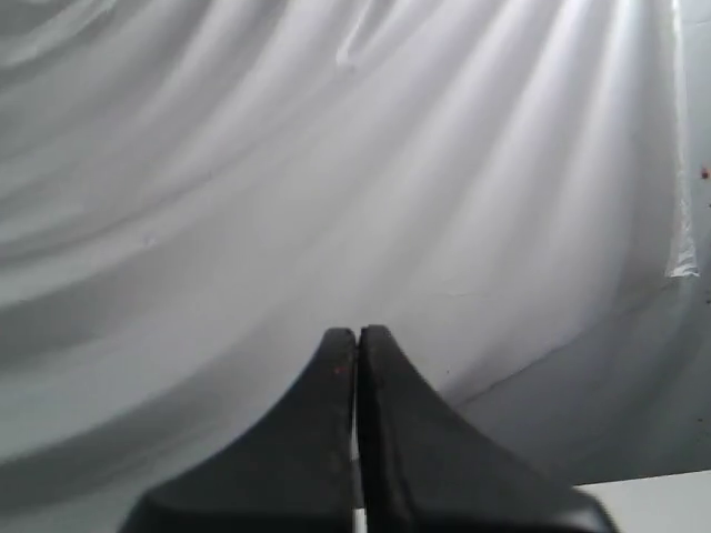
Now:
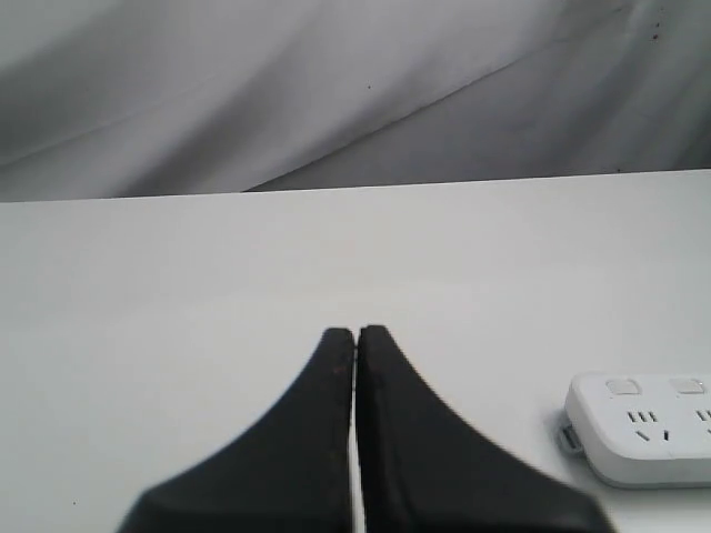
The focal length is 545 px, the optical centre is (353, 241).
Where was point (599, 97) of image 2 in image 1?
[665, 356]
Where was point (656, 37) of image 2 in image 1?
[708, 302]
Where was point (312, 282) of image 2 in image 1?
out of view
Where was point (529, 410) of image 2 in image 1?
out of view
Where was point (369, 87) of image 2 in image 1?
[447, 372]
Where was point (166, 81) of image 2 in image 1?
[277, 390]
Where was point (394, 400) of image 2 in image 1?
on the gripper
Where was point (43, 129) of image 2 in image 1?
[179, 439]
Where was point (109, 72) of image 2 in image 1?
[233, 390]
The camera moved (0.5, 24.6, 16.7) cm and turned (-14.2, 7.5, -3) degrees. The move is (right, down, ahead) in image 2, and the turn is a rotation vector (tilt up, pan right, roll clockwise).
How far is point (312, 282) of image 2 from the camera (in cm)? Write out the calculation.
In image 1: out of view, so can't triangulate
Estimated depth ≈ 51.1 cm
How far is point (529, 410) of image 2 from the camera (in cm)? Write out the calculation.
In image 1: out of view, so can't triangulate
Estimated depth ≈ 36.1 cm
